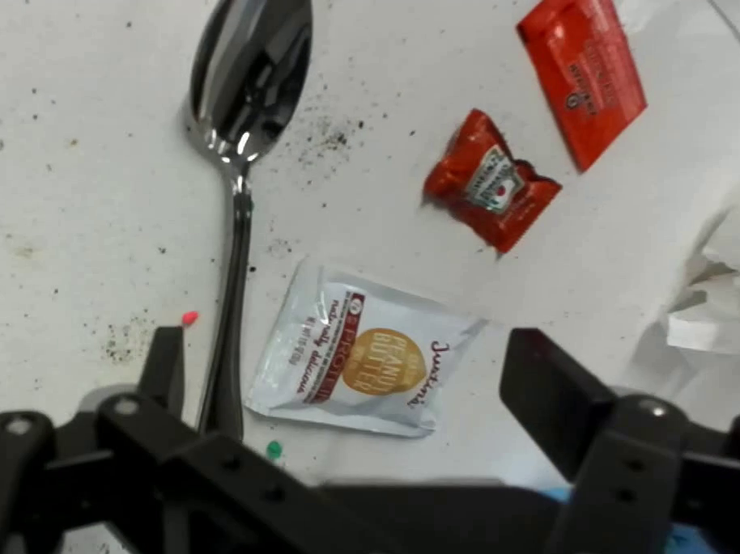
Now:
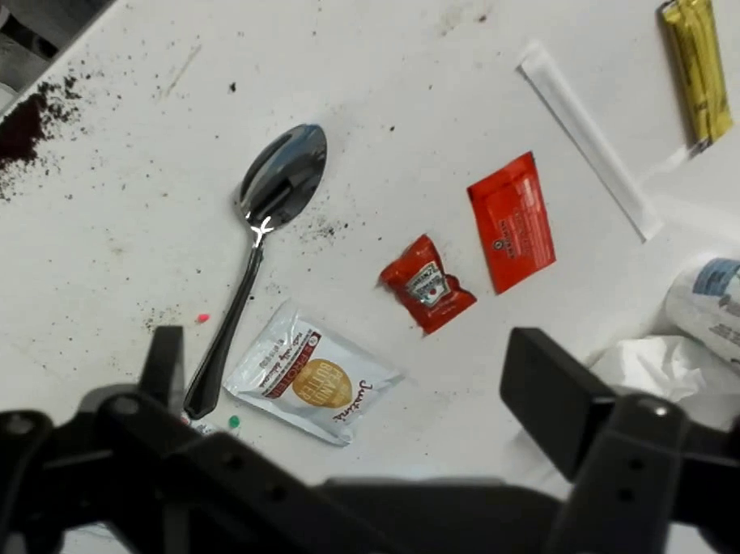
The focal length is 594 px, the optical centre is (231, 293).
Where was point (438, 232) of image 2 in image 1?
[490, 102]
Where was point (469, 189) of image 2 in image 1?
[520, 26]
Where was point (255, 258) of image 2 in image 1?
[242, 208]
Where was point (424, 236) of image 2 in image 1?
[475, 112]
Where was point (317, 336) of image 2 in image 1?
[360, 298]
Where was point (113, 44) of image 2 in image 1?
out of view
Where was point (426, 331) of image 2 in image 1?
[500, 251]
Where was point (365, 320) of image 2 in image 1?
[418, 258]
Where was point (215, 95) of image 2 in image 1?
out of view
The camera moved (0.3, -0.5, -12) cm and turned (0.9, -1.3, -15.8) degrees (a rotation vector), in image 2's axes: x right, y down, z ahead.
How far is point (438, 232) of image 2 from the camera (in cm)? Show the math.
In image 1: (490, 102)
Lens distortion: small
With the camera's turn undone = (490, 102) rotated by (-0.9, 1.3, 15.8) degrees = (546, 190)
Parallax in x = 546 − 438 = 108 px
Pixels from centre = 546 − 231 = 315 px
Depth = (focal length × move right − pixels from centre × move ahead) / parallax = (594 × 0.3 − 315 × (-12)) / 108 = (178.2 − (-3780)) / 108 = 3958.2 / 108 = 36.6 cm
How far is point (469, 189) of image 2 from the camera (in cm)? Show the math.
In image 1: (520, 26)
Lens distortion: small
With the camera's turn undone = (520, 26) rotated by (-0.9, 1.3, 15.8) degrees = (596, 125)
Parallax in x = 596 − 469 = 127 px
Pixels from centre = 596 − 231 = 365 px
Depth = (focal length × move right − pixels from centre × move ahead) / parallax = (594 × 0.3 − 365 × (-12)) / 127 = (178.2 − (-4380)) / 127 = 4558.2 / 127 = 35.9 cm
